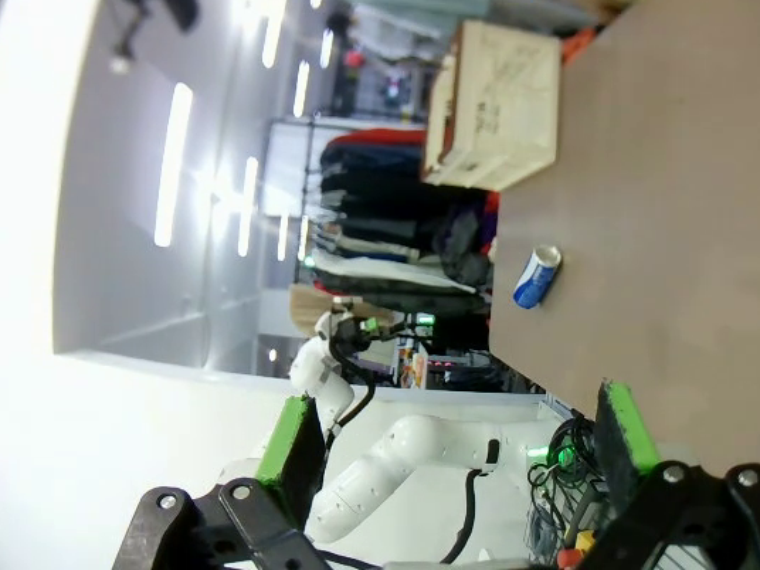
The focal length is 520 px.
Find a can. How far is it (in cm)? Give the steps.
Position in the image: (542, 268)
Edge pixels: (522, 307), (552, 247)
Apparent span = √((552 - 522)² + (307 - 247)²) = 67 px
Real span ≈ 11.7 cm
Depth = focal length × real span / apparent span = 520 × 11.7 / 67 = 90.8 cm
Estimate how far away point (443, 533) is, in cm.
158.6
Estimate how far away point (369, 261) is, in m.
1.979
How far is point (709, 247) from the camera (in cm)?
47.2
